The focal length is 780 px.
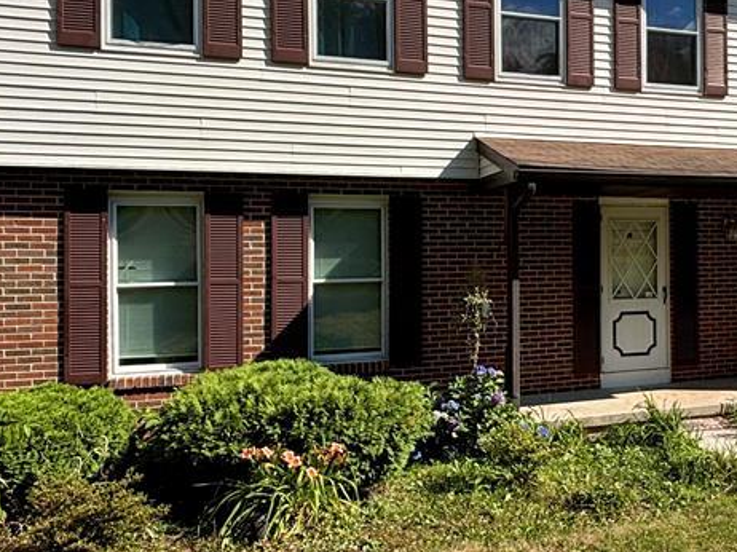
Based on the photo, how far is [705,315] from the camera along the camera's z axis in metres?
9.51

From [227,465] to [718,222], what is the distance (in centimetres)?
682

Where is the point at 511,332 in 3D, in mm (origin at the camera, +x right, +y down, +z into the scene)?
(1666, 653, 8924)

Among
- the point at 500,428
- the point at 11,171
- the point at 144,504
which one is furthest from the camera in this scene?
the point at 11,171

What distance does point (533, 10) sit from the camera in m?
8.80

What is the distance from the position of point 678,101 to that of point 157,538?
7222 millimetres

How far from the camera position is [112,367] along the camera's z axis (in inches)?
328

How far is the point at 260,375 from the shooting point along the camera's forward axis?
6.49m

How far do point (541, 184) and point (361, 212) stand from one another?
2.06 meters

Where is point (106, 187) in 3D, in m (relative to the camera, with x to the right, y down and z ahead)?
(-2.42, -0.87, 8.29)

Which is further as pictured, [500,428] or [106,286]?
[106,286]

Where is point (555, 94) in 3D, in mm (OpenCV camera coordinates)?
(2182, -2108, 8809)

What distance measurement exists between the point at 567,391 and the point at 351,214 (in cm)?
325

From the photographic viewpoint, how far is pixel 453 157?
867 cm

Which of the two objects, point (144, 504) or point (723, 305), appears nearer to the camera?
point (144, 504)

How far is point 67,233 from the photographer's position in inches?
321

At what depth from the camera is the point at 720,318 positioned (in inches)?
376

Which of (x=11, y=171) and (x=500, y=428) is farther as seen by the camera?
(x=11, y=171)

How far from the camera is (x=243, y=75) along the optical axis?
27.3ft

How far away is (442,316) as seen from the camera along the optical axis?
8.79 metres

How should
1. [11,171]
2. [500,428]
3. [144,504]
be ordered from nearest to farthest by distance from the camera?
1. [144,504]
2. [500,428]
3. [11,171]

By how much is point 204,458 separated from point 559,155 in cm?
454

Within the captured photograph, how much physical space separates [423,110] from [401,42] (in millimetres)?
763
